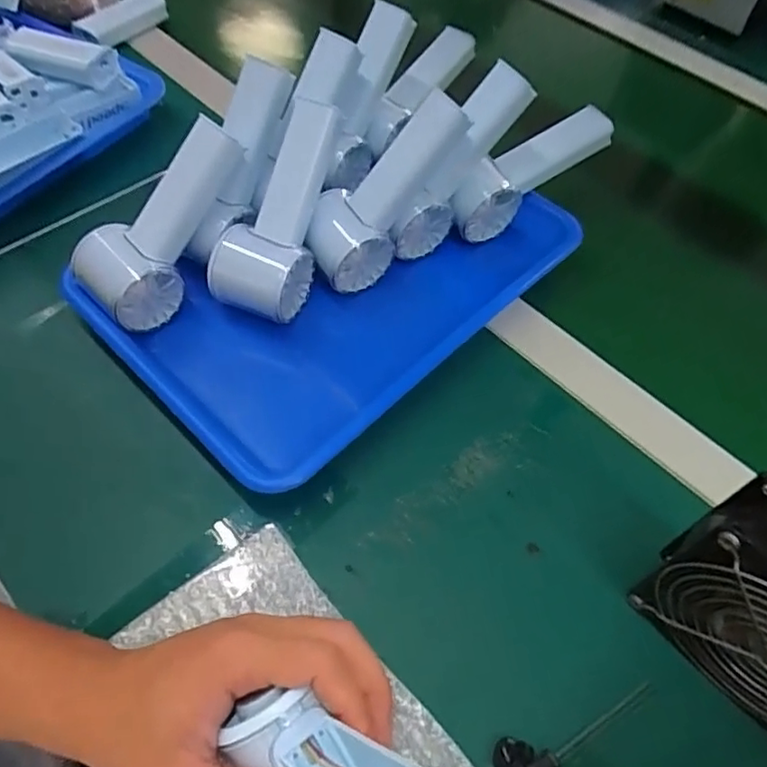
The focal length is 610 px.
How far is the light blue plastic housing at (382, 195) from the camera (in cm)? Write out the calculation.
Edge pixels: (441, 90), (329, 283)
Actual size ≈ 16.1 cm
Size in pixels = sqrt((441 - 329)^2 + (283 - 90)^2) = 223 px
Depth = focal length * actual size / size in pixels = 610 * 16.1 / 223 = 44.0 cm
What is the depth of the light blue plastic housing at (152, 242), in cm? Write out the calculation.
Edge pixels: (243, 151), (96, 303)
Actual size ≈ 15.0 cm
Size in pixels = sqrt((243 - 96)^2 + (303 - 151)^2) = 211 px
Depth = focal length * actual size / size in pixels = 610 * 15.0 / 211 = 43.4 cm
